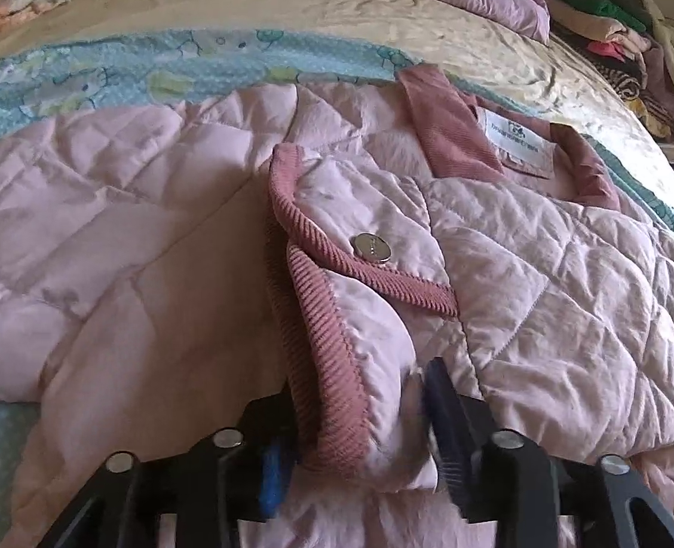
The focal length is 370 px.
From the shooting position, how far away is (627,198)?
29.1cm

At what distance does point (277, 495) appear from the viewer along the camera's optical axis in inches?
2.70

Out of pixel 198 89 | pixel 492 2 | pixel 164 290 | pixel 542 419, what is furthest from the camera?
pixel 492 2

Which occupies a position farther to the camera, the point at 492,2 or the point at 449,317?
the point at 492,2

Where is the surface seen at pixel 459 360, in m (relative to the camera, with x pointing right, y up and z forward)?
(0.042, -0.030, 0.121)

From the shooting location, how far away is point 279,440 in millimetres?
78

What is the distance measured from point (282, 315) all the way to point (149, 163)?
4.61 inches

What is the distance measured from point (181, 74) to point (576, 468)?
0.343 meters

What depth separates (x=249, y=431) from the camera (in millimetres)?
81

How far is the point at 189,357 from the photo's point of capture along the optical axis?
0.389 ft

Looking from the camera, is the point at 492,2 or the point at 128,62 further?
the point at 492,2

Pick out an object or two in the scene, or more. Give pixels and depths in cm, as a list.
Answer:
- pink quilted jacket (576, 284): 15.5 cm
- bed (307, 15): 43.5 cm
- collar (450, 122): 23.7 cm

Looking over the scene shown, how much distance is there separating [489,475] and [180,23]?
513 mm

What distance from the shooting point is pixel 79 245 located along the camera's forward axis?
128 mm

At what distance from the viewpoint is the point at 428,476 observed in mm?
96

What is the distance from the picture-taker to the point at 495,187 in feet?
0.614

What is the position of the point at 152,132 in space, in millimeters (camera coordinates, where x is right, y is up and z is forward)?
(-104, 79, 178)

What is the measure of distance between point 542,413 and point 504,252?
0.250 feet
